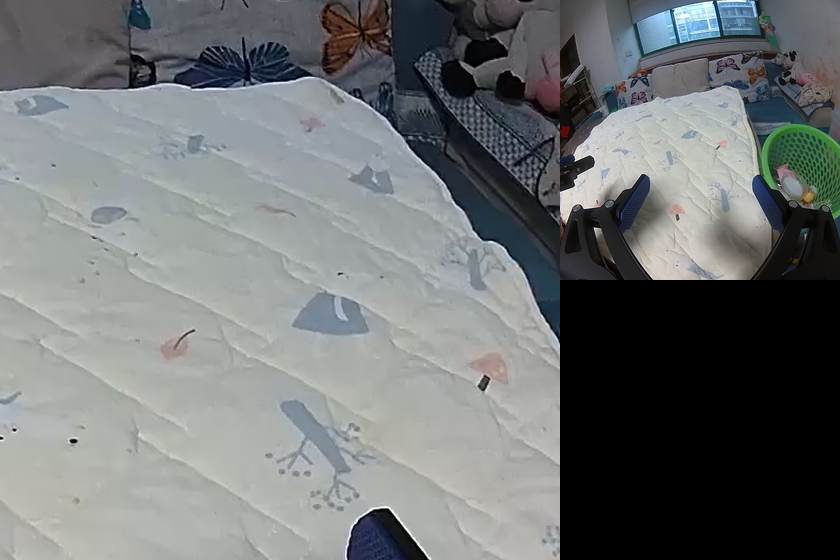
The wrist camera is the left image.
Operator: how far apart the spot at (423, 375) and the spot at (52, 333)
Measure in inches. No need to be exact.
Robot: 8 inches
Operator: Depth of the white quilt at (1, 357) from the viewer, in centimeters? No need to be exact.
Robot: 29 centimeters
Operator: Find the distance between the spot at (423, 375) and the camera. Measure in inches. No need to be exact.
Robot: 14 inches
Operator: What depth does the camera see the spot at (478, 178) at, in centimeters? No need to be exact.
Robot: 137 centimeters
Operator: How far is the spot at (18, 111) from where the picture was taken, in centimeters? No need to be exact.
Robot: 52 centimeters
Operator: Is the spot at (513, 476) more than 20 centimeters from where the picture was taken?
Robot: Yes
